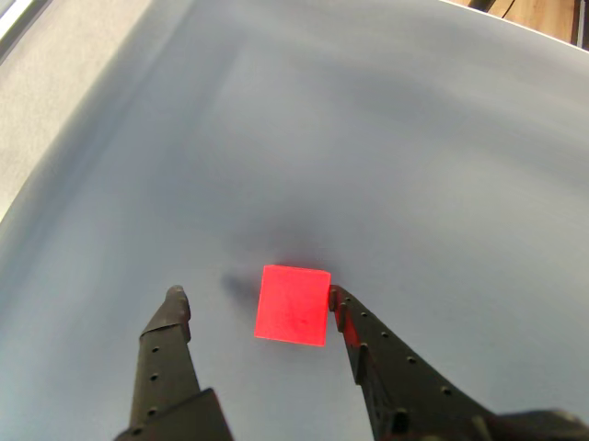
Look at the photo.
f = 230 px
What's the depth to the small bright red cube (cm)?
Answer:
12.3 cm
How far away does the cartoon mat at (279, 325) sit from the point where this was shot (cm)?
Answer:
not in this picture
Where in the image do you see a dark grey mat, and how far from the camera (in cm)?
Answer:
(442, 165), 16.9 cm
